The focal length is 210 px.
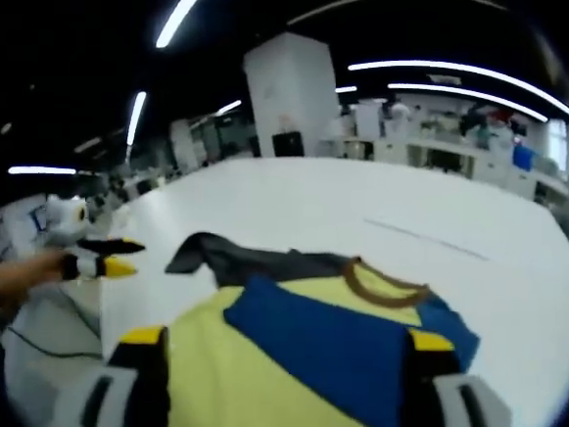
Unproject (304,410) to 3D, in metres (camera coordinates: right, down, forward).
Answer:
(0.019, 0.178, 0.123)

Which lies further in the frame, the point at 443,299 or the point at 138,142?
the point at 138,142

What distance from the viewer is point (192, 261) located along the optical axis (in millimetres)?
386

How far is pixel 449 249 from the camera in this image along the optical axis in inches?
10.64

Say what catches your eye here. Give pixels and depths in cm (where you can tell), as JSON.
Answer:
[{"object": "table", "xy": [488, 208]}, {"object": "blue sleeve", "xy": [353, 339], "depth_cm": 18.7}, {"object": "collar", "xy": [381, 281], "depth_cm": 25.2}]

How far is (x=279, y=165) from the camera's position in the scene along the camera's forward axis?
3.472 ft

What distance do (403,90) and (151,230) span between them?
18.905 feet

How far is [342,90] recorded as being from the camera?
4.389 metres

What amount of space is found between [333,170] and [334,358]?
2.312 feet

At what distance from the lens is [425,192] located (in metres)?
0.480

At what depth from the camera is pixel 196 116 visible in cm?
411.7

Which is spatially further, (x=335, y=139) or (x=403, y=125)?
(x=335, y=139)

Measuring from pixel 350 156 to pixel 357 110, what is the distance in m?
0.672

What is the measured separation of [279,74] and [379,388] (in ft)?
10.722

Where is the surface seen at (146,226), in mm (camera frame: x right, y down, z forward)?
(-519, 37, 654)

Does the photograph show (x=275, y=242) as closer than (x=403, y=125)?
Yes

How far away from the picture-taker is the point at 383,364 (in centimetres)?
15.0

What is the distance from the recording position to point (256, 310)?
0.246 metres
